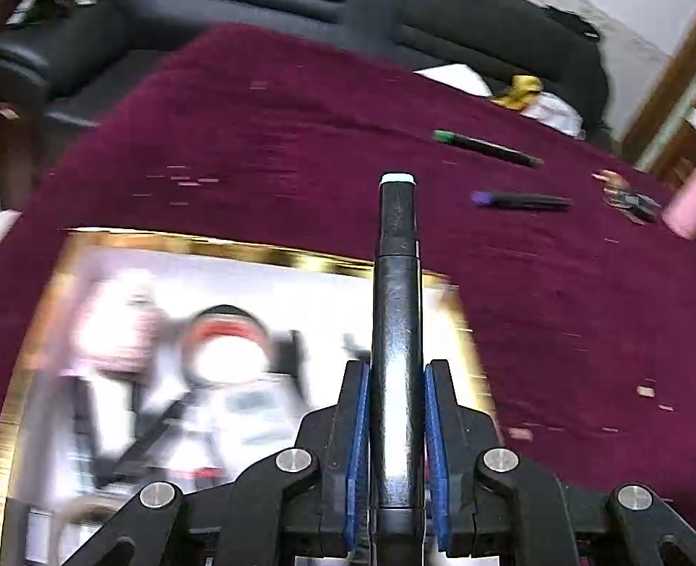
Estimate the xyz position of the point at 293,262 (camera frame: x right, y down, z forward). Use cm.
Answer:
(-3.2, -1.2, 25.9)

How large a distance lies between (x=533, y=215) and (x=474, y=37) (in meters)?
1.120

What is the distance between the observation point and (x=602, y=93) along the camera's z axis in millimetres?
1362

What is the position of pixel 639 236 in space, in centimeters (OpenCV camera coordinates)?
(39.8, -6.2, 51.2)

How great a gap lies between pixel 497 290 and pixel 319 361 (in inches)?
6.89

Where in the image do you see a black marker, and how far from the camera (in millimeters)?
[397,353], 112 millimeters

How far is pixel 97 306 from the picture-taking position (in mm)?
205

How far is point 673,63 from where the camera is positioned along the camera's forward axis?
1221 mm

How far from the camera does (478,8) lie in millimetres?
1221

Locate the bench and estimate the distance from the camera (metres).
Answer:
(571, 324), 0.351 metres

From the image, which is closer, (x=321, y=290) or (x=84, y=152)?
(x=321, y=290)

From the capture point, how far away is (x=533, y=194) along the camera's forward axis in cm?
45.6

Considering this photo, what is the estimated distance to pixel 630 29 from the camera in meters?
1.336

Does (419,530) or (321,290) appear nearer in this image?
(419,530)

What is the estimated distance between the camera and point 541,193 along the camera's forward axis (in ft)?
1.604

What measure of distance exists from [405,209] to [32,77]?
1150mm

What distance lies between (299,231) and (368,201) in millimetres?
79

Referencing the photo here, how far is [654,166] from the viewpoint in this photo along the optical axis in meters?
1.327

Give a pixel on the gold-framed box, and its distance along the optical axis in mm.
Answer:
(48, 425), 174 mm

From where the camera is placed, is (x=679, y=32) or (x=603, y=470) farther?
(x=679, y=32)
